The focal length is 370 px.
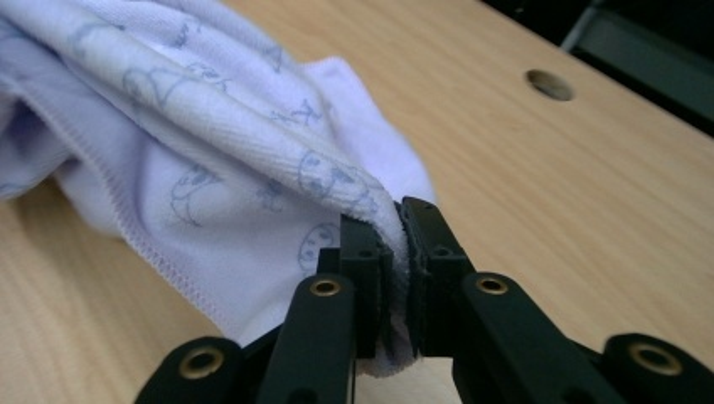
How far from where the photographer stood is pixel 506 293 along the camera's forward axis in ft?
0.218

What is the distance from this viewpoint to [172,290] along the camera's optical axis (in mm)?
161

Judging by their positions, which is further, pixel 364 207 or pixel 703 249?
pixel 703 249

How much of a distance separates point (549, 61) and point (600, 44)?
131.9cm

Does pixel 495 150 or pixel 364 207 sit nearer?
pixel 364 207

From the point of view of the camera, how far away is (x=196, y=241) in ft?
0.394

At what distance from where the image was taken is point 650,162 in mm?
305

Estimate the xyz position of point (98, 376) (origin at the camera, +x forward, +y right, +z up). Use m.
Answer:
(0.137, -0.097, -0.066)

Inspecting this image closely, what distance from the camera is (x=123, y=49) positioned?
4.02 inches

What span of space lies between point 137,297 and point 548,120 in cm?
32.1

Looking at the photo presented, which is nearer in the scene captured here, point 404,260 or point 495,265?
point 404,260

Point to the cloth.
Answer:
[209, 143]

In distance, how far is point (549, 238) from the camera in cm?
22.8

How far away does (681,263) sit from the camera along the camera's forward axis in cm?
23.9

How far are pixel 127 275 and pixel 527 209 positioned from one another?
0.229 metres

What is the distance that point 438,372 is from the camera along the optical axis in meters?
0.164

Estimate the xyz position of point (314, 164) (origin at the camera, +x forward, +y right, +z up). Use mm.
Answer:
(94, -11, 10)

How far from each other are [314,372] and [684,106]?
68.86 inches
